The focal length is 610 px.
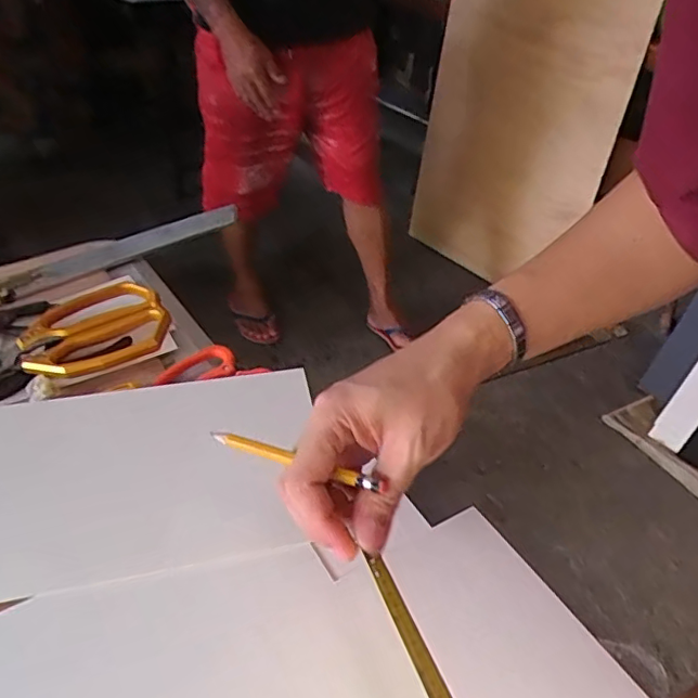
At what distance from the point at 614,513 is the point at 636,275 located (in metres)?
1.060

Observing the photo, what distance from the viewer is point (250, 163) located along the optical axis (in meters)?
1.423

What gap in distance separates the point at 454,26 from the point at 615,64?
0.590m

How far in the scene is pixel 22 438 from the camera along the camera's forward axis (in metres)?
0.415

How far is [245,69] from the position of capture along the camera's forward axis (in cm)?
120.4

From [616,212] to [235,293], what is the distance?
150.0 cm

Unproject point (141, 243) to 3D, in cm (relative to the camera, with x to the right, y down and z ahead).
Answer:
(-21.9, -11.2, 64.1)

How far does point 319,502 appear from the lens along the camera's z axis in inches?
11.97

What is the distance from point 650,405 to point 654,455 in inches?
5.97

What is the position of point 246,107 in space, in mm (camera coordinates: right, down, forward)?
(-223, -524, 1319)

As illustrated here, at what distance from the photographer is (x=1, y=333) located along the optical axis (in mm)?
511

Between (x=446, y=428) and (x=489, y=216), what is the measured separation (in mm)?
1860

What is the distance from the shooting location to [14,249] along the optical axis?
245.2cm

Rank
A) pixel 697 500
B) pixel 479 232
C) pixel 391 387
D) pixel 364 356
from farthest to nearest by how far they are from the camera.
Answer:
pixel 479 232
pixel 364 356
pixel 697 500
pixel 391 387

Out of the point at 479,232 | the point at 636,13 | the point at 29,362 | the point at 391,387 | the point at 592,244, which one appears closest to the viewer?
the point at 391,387

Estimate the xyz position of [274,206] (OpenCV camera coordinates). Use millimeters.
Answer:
(-201, -385, 1640)

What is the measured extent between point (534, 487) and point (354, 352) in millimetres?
693

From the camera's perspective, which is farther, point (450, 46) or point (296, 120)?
point (450, 46)

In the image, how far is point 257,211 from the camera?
159.5cm

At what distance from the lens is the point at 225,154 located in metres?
1.354

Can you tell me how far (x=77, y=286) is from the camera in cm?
58.6

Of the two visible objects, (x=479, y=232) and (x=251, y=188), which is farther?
(x=479, y=232)

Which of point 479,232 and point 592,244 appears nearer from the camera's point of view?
point 592,244
